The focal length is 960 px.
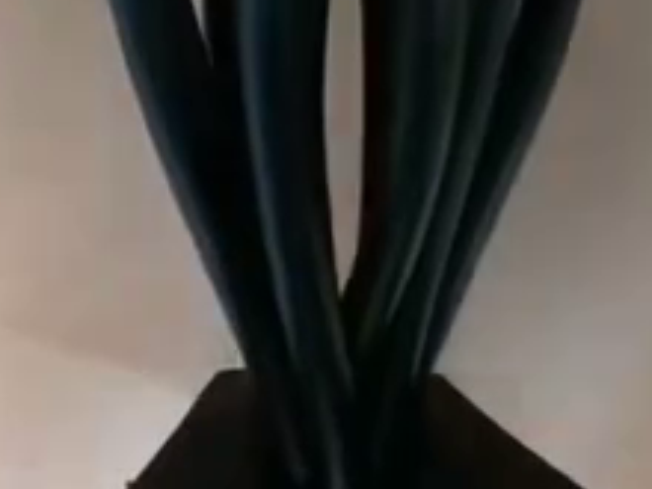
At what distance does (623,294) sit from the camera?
0.340ft

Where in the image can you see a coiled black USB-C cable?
(330,63)

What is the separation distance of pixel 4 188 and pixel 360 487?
5.3cm

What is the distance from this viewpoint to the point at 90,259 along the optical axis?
0.111 meters

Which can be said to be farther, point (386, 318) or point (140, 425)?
point (140, 425)

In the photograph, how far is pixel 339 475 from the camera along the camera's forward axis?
0.281 ft

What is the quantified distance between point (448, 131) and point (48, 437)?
75mm

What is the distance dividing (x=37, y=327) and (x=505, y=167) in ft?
0.204

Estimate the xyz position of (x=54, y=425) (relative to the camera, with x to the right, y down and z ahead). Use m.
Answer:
(-0.037, 0.024, 0.126)

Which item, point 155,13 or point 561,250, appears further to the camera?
point 561,250

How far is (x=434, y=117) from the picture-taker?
0.259ft

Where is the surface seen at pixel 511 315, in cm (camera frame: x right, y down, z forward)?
(2.0, 0.8, 10.7)

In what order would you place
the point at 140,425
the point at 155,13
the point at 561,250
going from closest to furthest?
the point at 155,13, the point at 561,250, the point at 140,425

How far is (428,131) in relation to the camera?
8.0 centimetres

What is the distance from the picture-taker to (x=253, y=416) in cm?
9.1

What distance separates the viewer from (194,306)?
0.112m

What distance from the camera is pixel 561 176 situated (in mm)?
97
